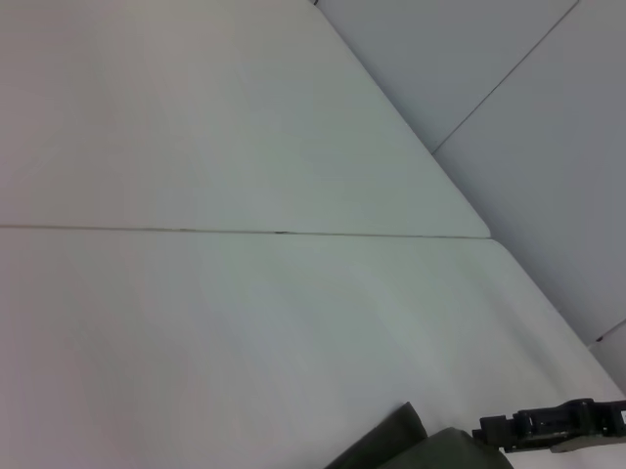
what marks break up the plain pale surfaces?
thin dark seam lines
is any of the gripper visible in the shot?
Yes, dark parts of it show at the bottom right.
If I'm looking through this camera, how far away is the spot at pixel (241, 385)? Reply in plain English.
Close to 397 millimeters.
From the viewpoint of this shot, is the spot at pixel (236, 450) under 900 millimeters away? (yes/no)
yes
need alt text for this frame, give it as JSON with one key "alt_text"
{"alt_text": "Tilted view of plain pale panels with thin seams, with dark gripper parts at the bottom right"}
I need the actual distance from the point at (410, 449) to the spot at pixel (241, 385), not the on-screen one. Reply in plain English.
That's roughly 143 millimeters.
Is the point at (410, 449) nearer than 700 millimeters to the camera or not? (yes/no)
yes
